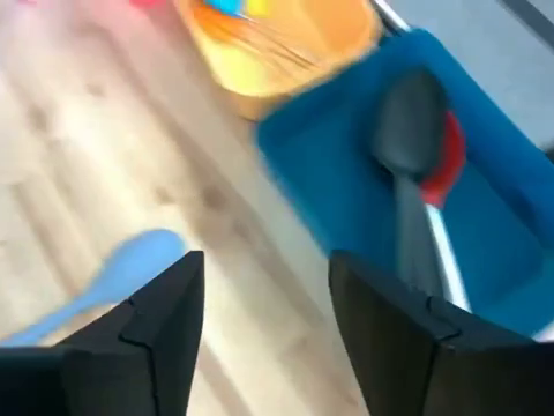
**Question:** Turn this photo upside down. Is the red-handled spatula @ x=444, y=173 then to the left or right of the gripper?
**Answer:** left

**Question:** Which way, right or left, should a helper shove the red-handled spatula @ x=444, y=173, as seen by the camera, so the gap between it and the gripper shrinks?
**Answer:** left

